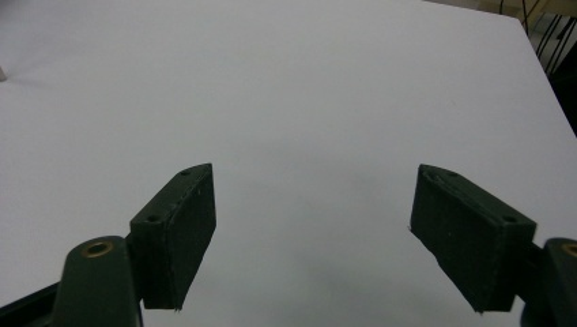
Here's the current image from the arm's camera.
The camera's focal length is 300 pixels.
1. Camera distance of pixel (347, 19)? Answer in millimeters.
307 mm
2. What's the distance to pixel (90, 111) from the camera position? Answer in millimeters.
195 mm
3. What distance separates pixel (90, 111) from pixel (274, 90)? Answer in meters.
0.12 m
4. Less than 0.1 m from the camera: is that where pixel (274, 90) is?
No
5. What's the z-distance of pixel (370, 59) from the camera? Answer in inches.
10 in
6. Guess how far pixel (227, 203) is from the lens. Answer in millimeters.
154 mm
